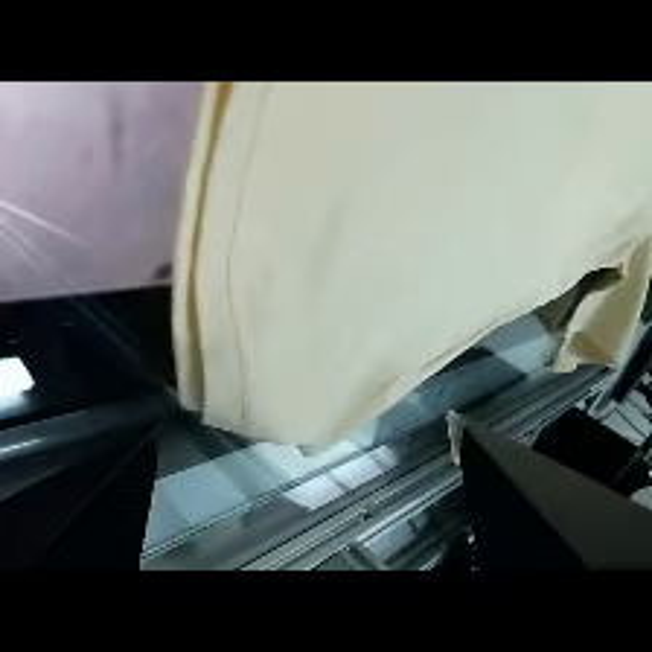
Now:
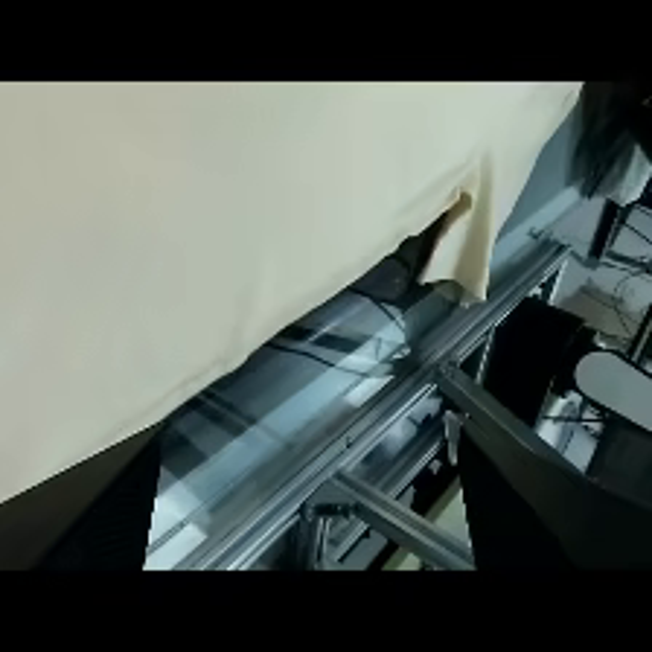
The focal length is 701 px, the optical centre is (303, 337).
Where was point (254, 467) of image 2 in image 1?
[258, 501]
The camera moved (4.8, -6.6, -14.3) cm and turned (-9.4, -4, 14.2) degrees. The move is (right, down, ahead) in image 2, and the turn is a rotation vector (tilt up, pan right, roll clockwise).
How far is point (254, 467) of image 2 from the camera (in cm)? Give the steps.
Same point in image 1: (258, 501)
Lens distortion: small
With the camera's turn undone = (258, 501) rotated by (9.4, 4, -14.2) degrees = (334, 384)
Disparity in y = 384 - 467 = -83 px
Pixels from centre = 384 - 337 = 47 px
Depth = (focal length * move down - pixels from centre * move ahead) / disparity = (701 * (-6.6) - 47 * (-14.3)) / (-83) = (-4626.6 - (-672.1)) / (-83) = -3954.5 / (-83) = 47.6 cm
